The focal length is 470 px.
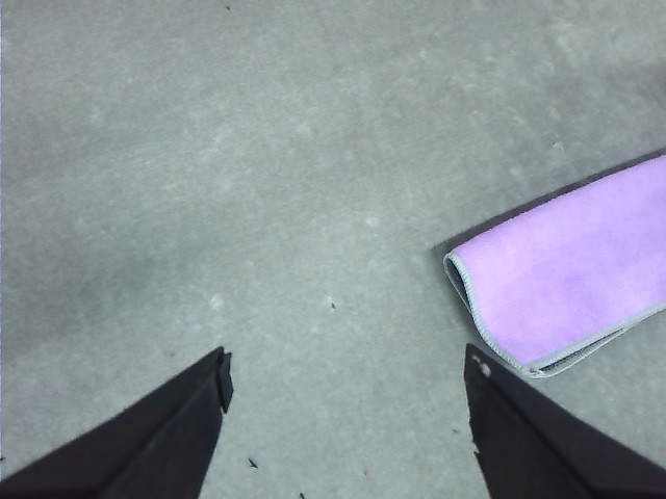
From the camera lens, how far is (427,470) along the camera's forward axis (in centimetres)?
32.9

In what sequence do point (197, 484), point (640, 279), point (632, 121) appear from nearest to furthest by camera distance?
point (197, 484), point (640, 279), point (632, 121)

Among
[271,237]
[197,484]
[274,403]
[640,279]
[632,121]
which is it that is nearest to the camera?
[197,484]

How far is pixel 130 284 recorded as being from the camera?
31.9 cm

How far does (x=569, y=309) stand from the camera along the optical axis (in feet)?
1.164

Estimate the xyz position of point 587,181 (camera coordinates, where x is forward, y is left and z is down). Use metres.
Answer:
(0.399, -0.202, -0.057)

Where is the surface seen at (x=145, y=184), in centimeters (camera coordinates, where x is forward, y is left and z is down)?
(33.5, 14.2, -4.5)

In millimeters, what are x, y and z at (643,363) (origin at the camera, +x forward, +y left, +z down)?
(373, -233, 90)

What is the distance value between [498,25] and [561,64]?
6.5 centimetres

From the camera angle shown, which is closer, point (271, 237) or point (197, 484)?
point (197, 484)

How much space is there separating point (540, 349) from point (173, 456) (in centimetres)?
30.3

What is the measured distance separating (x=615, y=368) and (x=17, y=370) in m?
0.421

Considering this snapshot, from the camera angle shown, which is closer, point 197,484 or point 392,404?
point 197,484

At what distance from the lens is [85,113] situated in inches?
13.28

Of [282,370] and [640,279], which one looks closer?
[282,370]

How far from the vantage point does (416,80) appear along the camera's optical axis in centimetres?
39.1

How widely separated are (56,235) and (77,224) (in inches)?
0.58

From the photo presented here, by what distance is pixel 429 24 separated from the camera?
40.4cm

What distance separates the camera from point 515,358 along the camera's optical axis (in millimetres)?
332

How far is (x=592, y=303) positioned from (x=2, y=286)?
0.411m

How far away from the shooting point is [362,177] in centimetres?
36.5

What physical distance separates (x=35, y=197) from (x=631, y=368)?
45.2 centimetres

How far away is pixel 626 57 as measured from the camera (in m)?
0.435
